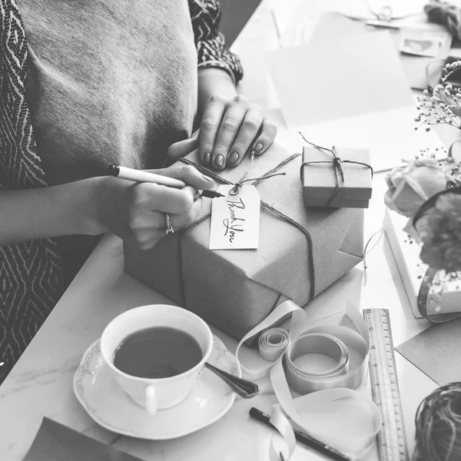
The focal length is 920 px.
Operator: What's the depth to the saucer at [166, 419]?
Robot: 33.0 inches
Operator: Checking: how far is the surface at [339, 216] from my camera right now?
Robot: 37.4 inches
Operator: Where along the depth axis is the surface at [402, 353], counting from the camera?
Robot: 36.1 inches
